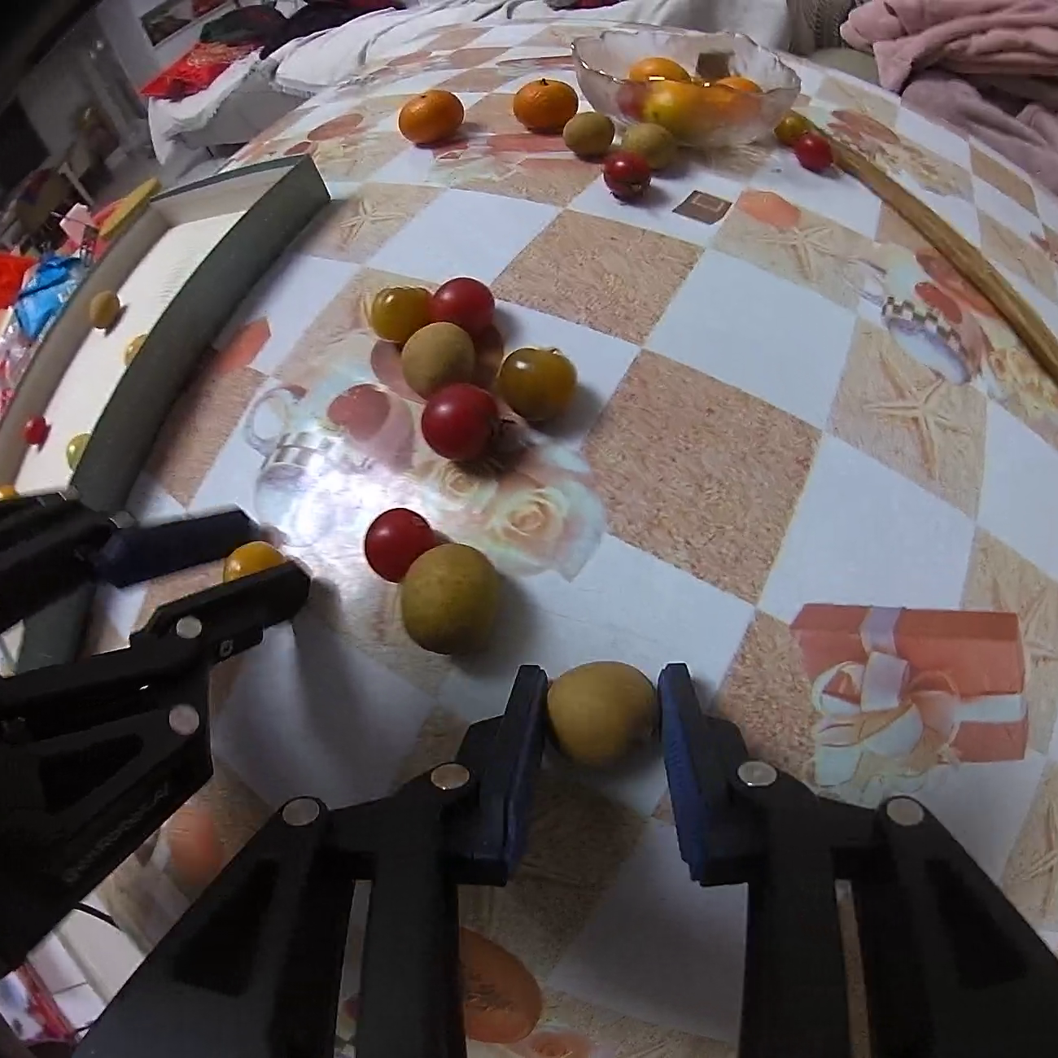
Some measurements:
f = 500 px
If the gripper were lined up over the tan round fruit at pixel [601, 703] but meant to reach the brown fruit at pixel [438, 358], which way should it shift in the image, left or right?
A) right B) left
B)
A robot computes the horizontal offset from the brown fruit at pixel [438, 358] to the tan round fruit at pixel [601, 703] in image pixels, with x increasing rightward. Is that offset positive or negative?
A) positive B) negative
A)
